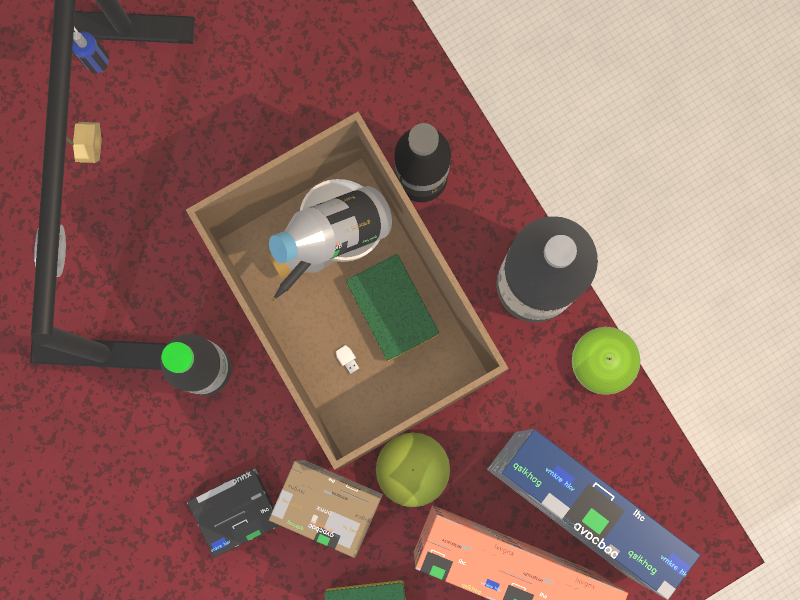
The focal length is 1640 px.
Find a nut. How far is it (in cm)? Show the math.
Position in the image: (87, 142)
Edge pixels: (87, 122), (87, 162)
Size in the image = 162 - 122 = 40 px
True size ≈ 4.0 cm
Distance = focal length × true size / size in the image = 1640 × 4.0 / 40 = 164.0 cm
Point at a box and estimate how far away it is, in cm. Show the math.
Position in the image: (233, 512)
Edge pixels: (200, 529), (268, 495)
Size in the image = √((268 - 200)² + (529 - 495)²) = 76 px
True size ≈ 8.4 cm
Distance = focal length × true size / size in the image = 1640 × 8.4 / 76 = 181.3 cm
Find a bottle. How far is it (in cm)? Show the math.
Position in the image: (195, 365)
Edge pixels: (183, 390), (208, 340)
Size in the image = √((208 - 183)² + (390 - 340)²) = 56 px
True size ≈ 5.8 cm
Distance = focal length × true size / size in the image = 1640 × 5.8 / 56 = 169.9 cm
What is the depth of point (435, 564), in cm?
154.9
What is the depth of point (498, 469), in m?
1.641
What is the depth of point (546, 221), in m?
1.619
